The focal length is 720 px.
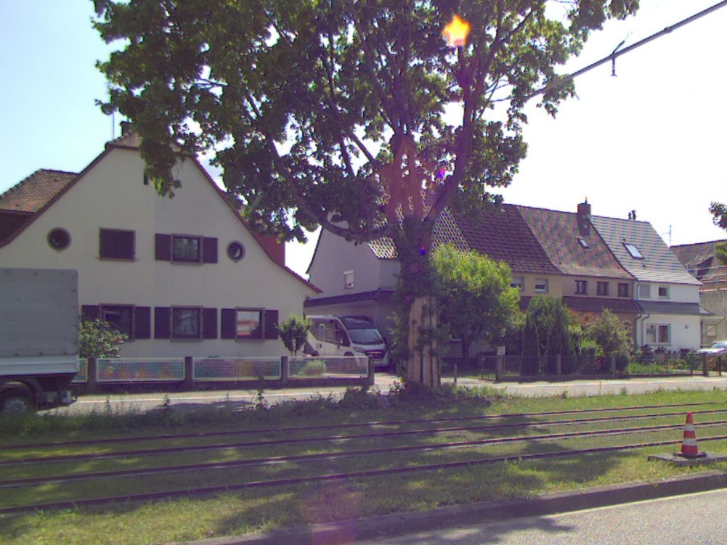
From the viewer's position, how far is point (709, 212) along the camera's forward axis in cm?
2701

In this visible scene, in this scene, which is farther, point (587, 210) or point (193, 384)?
point (587, 210)

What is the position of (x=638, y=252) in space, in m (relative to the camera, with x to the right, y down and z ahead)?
(19.51, -1.35, 49.84)

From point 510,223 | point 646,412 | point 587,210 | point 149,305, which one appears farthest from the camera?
point 587,210

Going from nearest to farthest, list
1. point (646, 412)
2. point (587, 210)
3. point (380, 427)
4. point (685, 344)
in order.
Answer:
1. point (380, 427)
2. point (646, 412)
3. point (685, 344)
4. point (587, 210)

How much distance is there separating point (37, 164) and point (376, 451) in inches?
1019

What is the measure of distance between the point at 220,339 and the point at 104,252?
5412mm

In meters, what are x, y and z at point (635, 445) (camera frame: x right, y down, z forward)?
(3.79, 2.31, 9.64)

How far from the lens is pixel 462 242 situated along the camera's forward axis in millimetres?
41633

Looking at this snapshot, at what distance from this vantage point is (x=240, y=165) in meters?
17.9

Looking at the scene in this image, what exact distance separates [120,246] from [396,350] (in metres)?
14.5

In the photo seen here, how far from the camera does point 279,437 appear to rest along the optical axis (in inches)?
417

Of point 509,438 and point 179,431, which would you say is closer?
point 509,438

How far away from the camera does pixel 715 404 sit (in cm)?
1573

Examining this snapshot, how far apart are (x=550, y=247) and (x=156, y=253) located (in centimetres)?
2646

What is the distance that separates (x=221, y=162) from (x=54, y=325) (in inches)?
265

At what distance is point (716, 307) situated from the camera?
177ft

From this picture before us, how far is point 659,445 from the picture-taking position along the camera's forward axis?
9655 millimetres

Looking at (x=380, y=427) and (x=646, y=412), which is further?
(x=646, y=412)

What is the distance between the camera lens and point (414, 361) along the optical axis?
1770 centimetres

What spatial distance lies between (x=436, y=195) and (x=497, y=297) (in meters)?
16.7

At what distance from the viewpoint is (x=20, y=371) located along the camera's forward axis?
13299mm

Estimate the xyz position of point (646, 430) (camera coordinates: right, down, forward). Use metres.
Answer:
(4.70, 2.52, 11.52)
